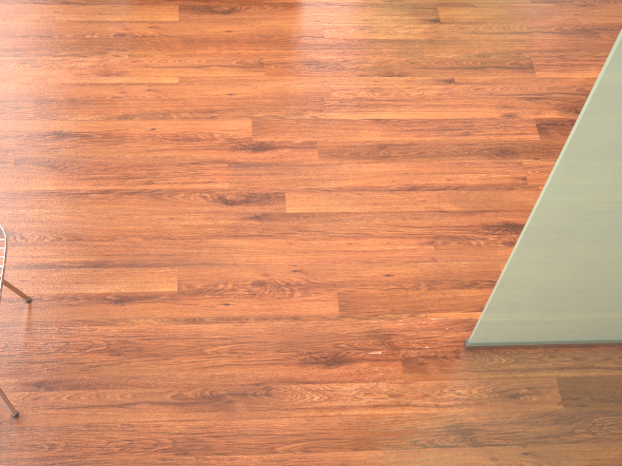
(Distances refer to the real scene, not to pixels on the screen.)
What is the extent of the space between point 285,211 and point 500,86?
3.97ft

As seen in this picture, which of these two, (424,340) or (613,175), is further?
(424,340)

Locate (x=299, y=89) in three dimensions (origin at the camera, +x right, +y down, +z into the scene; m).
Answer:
(-0.05, -0.61, 3.70)

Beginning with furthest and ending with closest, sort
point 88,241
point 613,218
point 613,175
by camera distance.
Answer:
point 88,241 > point 613,218 > point 613,175

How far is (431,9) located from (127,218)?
1.84 meters

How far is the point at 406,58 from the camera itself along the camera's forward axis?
388cm

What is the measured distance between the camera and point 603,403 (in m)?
2.89

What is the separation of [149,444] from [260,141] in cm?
139

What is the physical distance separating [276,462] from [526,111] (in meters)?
1.96

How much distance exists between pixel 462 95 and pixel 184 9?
1.33 m

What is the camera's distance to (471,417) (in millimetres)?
2818

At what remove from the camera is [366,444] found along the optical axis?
2.72m

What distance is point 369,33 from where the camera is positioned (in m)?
3.96

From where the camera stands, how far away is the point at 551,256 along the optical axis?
2562 mm

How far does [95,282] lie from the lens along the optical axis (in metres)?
3.01

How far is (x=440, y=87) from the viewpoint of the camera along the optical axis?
3.79 metres

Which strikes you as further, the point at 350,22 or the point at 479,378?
the point at 350,22

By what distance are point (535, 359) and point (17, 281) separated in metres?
1.88

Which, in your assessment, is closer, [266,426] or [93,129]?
[266,426]

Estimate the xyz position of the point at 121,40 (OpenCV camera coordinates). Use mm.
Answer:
(-844, -851, 3797)

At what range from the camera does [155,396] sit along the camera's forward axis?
2.76 metres

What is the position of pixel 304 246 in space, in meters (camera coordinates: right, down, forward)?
(-0.02, 0.05, 3.19)

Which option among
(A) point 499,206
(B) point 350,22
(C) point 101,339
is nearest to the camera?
(C) point 101,339
